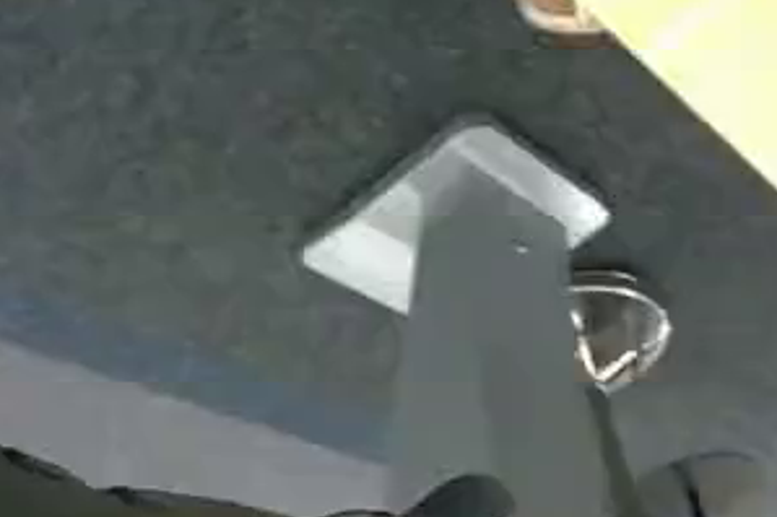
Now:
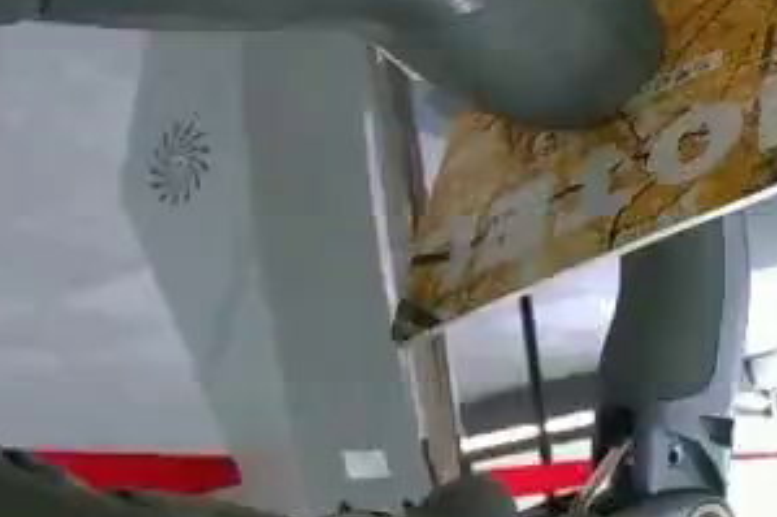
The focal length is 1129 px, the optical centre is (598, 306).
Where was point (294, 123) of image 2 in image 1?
[546, 509]
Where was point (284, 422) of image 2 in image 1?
out of view
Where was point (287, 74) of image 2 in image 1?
[532, 461]
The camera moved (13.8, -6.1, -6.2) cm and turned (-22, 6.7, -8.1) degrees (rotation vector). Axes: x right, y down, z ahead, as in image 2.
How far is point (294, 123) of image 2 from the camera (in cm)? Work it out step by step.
Same point in image 1: (546, 509)
Lens distortion: small
Corrected for the turn = (546, 509) rotated by (22, -6.7, 8.1) degrees = (413, 51)
Shift in x = 413 − 294 = 119 px
Pixels from centre = 413 − 598 = -185 px
Depth = (focal length × move right − pixels from centre × move ahead) ÷ shift = (1129 × 13.8 − (-185) × (-6.2)) ÷ 119 = (15580.2 − 1147) ÷ 119 = 14433.2 ÷ 119 = 121.3 cm
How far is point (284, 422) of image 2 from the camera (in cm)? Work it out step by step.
Same point in image 1: out of view, so can't triangulate
Depth by eye ≈ 107.8 cm
